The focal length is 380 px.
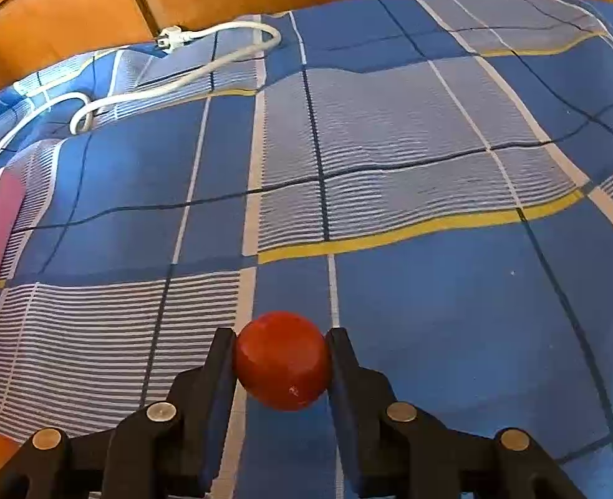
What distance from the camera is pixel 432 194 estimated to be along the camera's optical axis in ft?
0.59

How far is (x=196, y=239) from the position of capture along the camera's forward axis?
7.57 inches

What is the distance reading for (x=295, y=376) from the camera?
0.338ft

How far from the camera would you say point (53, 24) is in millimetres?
335

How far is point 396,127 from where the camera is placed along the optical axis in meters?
0.21

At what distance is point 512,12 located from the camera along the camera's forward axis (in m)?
0.29

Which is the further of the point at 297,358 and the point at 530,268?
the point at 530,268

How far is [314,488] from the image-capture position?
10.8 cm

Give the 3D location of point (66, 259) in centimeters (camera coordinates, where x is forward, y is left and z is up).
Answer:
(20.1, 14.6, -0.7)

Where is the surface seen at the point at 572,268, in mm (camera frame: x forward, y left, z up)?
(133, -112, -9)

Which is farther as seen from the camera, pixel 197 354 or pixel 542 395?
pixel 197 354

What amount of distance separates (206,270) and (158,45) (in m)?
0.34

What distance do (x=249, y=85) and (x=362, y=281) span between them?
0.19 m

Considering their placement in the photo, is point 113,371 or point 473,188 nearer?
point 113,371

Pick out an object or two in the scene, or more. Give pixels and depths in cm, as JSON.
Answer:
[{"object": "red tomato", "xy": [282, 359], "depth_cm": 10.4}]

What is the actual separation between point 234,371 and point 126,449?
48 millimetres

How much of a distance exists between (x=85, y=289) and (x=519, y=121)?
27.0 centimetres

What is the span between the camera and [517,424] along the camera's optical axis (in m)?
0.10
